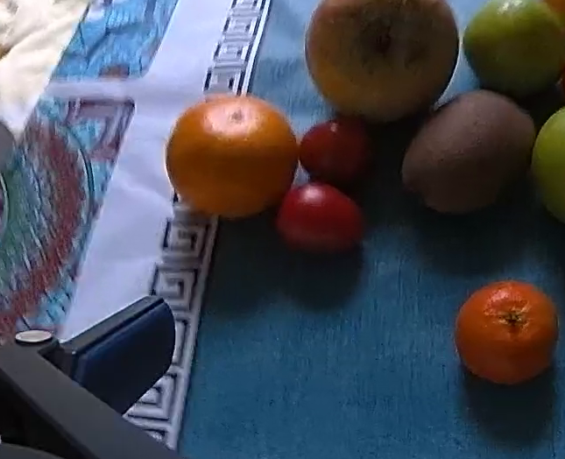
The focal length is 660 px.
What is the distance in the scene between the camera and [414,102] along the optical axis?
0.947ft

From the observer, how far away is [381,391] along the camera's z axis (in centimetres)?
24.5

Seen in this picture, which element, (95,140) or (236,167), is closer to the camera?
(236,167)

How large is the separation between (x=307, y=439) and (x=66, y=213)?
0.165 metres

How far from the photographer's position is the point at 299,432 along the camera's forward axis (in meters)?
0.241

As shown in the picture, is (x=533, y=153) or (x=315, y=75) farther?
(x=315, y=75)

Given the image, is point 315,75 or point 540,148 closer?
point 540,148

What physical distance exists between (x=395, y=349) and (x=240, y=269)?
0.077 metres

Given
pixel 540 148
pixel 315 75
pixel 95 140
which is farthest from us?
pixel 95 140

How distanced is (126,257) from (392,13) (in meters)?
0.164

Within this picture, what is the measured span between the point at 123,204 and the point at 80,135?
0.197 feet

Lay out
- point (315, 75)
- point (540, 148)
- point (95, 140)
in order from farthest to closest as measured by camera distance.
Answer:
point (95, 140) → point (315, 75) → point (540, 148)

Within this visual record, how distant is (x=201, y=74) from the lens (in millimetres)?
361

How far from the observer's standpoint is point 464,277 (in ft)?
0.875

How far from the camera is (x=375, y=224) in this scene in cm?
28.9

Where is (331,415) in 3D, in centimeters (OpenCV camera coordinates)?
(1.7, 7.1, 24.3)

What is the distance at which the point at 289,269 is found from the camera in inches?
11.16

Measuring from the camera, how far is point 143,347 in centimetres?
13.0

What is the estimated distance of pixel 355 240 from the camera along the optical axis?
0.275m

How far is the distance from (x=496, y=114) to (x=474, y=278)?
7.2 centimetres

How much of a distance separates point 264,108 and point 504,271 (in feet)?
0.418

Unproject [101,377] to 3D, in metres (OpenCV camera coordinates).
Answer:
(-0.034, 0.027, 0.115)

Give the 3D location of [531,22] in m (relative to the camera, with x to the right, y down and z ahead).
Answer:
(0.118, -0.099, 0.286)
